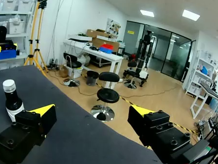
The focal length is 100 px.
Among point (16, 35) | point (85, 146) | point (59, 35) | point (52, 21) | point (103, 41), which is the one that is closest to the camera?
point (85, 146)

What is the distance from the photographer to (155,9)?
2859 mm

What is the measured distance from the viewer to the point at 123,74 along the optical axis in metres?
3.158

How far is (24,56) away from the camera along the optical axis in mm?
1408

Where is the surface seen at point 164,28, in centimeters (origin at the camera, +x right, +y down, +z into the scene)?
(315.5, -272.2, 449.1)

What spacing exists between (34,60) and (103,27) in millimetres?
3124

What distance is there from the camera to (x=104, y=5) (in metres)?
3.238

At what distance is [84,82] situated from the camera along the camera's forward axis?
2.297 m

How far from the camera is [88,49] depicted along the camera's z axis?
2.020 m

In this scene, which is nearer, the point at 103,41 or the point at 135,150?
the point at 135,150

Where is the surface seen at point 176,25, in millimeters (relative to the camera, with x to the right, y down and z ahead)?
(3463, -2557, 3676)

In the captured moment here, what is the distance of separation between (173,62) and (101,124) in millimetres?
5763

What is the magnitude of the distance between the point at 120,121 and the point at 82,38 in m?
1.908

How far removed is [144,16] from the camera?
167.59 inches

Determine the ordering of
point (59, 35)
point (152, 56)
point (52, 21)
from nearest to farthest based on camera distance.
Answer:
point (52, 21) → point (59, 35) → point (152, 56)

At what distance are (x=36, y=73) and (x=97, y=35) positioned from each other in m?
2.915

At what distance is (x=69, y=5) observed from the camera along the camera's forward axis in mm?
2108

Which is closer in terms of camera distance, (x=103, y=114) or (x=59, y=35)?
(x=103, y=114)

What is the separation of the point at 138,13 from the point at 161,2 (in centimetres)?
204.2

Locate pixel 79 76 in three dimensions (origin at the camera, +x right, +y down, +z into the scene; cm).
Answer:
(-72.6, -13.7, 250.9)

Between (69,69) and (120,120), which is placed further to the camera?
(69,69)

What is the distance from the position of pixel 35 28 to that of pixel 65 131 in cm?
237.8

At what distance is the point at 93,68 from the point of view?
3.261 metres
